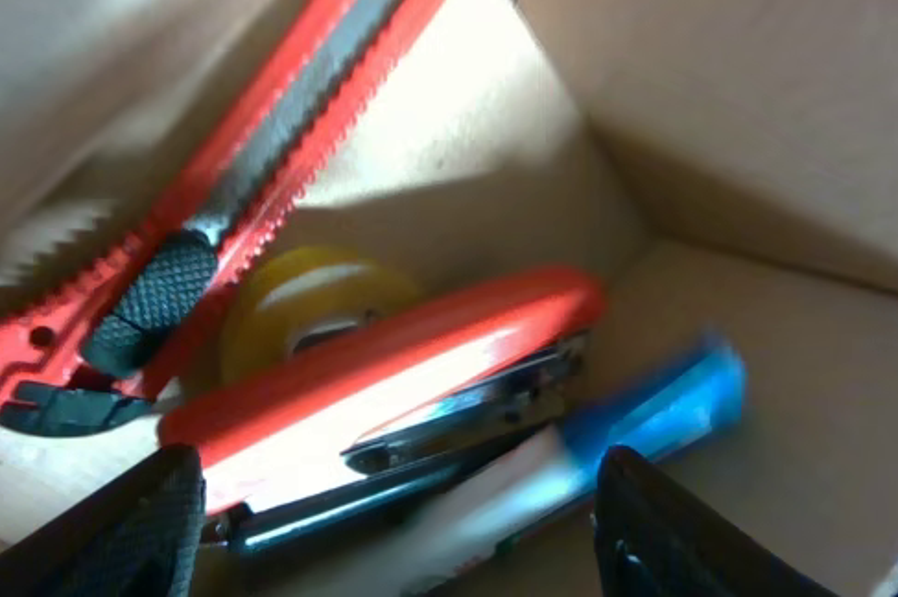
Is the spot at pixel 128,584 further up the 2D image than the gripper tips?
no

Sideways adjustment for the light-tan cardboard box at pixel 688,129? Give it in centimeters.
right by 7.1

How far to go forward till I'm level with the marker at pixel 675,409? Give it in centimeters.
3.0

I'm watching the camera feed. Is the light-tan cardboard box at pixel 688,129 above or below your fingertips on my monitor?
above

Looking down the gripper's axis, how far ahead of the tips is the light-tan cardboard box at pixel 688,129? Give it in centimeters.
6.9

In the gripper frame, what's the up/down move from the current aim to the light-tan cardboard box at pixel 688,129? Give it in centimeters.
up by 3.9

